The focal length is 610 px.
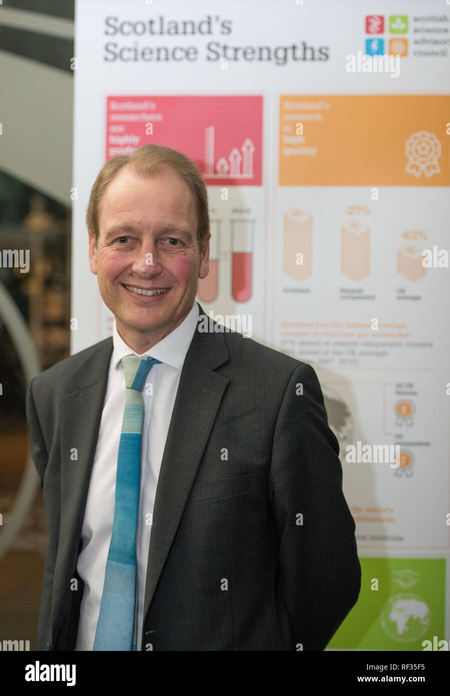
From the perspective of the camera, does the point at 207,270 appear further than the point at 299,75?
No

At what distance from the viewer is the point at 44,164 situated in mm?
2693

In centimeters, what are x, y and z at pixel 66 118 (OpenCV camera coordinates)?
(-68, -99, 264)

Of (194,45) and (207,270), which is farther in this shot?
(194,45)

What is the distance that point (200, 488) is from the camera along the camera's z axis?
154 cm

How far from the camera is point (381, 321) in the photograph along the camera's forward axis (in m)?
2.57

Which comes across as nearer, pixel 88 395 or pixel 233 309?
pixel 88 395

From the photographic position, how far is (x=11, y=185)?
2750 millimetres

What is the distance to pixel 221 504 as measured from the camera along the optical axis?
4.99 ft

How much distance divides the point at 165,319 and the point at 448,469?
1.52 m

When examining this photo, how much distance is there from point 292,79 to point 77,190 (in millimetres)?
1027

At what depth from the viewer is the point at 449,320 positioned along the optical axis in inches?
101

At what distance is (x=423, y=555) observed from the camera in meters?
2.56

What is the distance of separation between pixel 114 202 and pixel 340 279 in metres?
1.19

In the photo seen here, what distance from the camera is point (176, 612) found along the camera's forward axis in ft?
5.02

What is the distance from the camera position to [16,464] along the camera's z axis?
110 inches

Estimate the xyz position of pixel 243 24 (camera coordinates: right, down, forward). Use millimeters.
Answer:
(76, -1350, 2557)

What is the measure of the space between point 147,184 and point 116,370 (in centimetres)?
53

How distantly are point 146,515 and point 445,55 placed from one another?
7.19ft

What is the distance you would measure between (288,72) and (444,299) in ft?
3.77

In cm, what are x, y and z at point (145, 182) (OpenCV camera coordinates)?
(-21, -45, 165)
